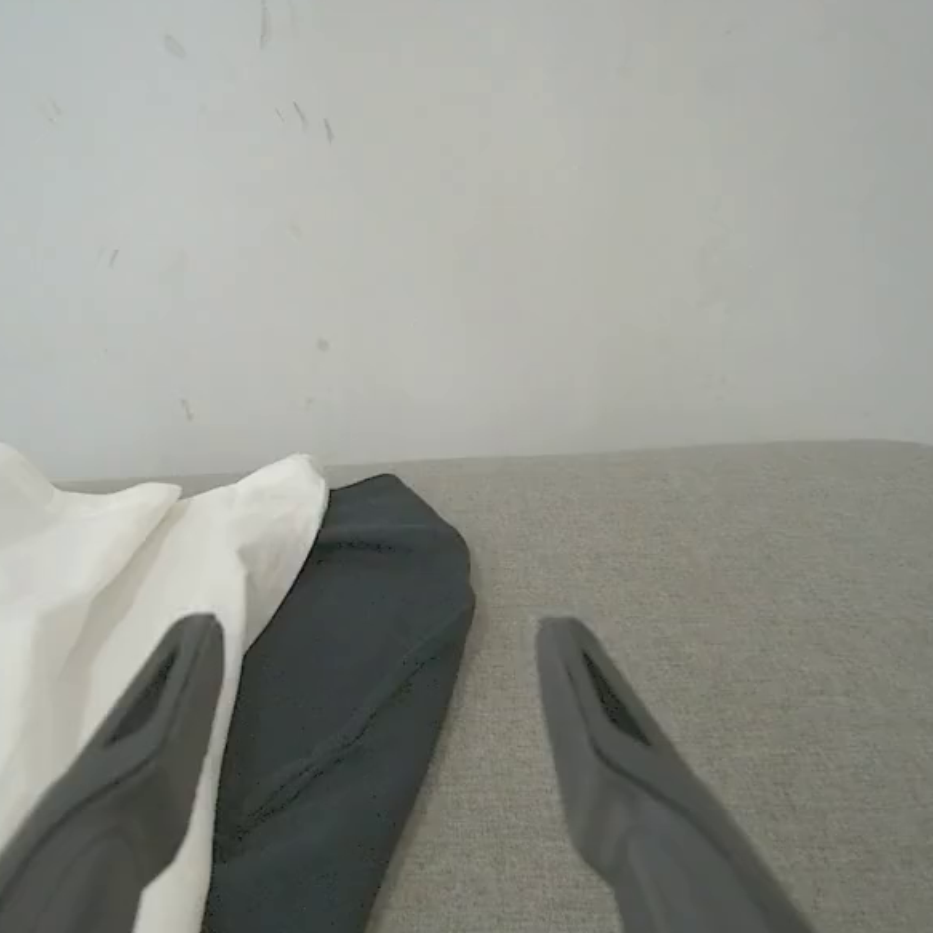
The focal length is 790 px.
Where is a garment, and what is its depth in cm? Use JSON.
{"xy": [349, 674], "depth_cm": 31.4}
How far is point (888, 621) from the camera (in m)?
0.33
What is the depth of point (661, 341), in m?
0.61
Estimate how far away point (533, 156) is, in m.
0.55
